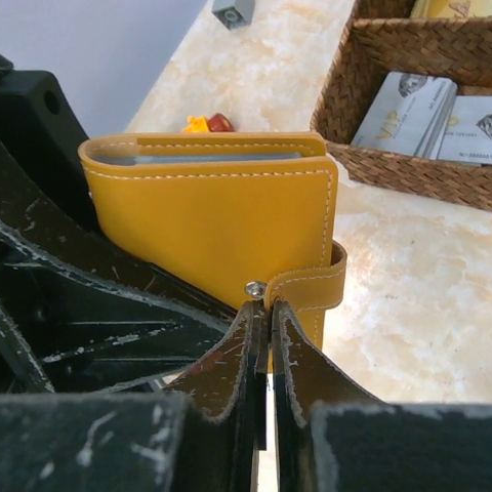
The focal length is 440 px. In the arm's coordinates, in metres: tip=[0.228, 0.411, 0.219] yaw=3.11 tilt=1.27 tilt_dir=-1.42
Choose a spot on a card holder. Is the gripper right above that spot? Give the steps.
Card holder: pixel (215, 200)
Going straight down, the gripper lands at: (420, 362)
Offset right in the picture ≈ 0.002 m
Offset up in the picture ≈ 0.026 m
Picture right, in the arm's axes = (cos(yaw), sin(yaw)) = (cos(3.11), sin(3.11)) = (-1.000, 0.032)
Picture up, in the arm's axes = (-sin(yaw), cos(yaw)) = (-0.032, -1.000)
Move = offset right × picture right + offset up × picture up = 0.002 × (-1.000, 0.032) + 0.026 × (-0.032, -1.000) = (-0.003, -0.026) m
Goal = tip + move = (0.228, 0.411) + (-0.003, -0.026) = (0.225, 0.385) m
Length of the move = √((-0.003)² + (-0.026)²) = 0.026 m
Lined up (within 0.02 m)? 0.026 ≥ 0.02, so no
